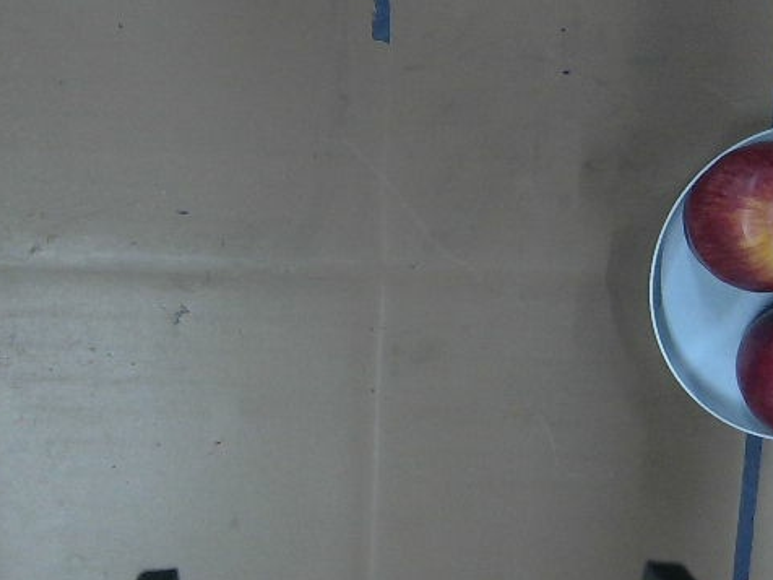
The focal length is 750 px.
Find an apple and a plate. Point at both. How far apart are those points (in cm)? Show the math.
Apple: at (772, 210), depth: about 37.7 cm
Plate: at (702, 315), depth: about 44.6 cm
Offset across the image: about 5.4 cm
Depth offset = 44.6 - 37.7 = 6.9 cm
Straight-line distance = sqrt(offset across the image^2 + depth offset^2) = sqrt(5.4^2 + 6.9^2) = 8.8 cm
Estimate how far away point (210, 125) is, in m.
0.44
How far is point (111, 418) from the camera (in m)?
0.46
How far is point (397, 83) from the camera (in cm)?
44.0
